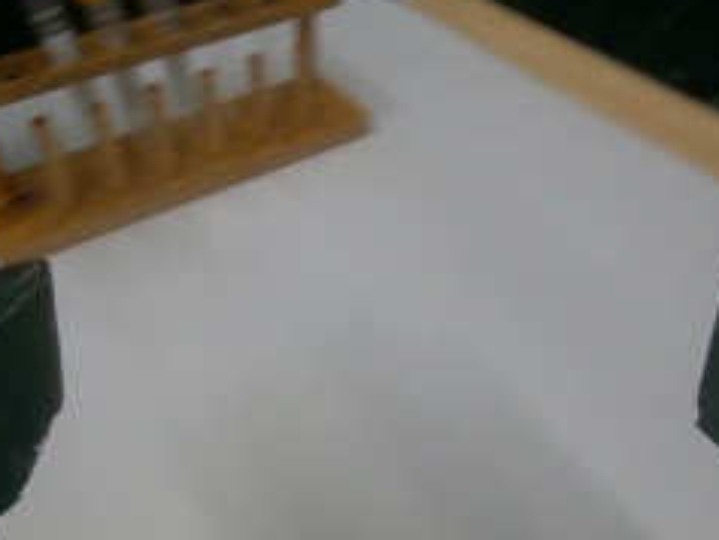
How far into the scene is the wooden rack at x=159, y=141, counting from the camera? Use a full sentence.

From the lens, the wooden rack at x=159, y=141 is about 36.3 cm away.

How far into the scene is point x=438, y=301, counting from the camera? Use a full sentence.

From the lens, point x=438, y=301 is about 33.4 cm away.

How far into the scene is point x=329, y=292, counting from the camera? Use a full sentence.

From the lens, point x=329, y=292 is about 33.7 cm away.

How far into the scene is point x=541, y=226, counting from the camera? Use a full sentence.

From the lens, point x=541, y=226 is about 37.5 cm away.

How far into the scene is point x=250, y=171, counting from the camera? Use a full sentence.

From the lens, point x=250, y=171 is about 39.7 cm away.

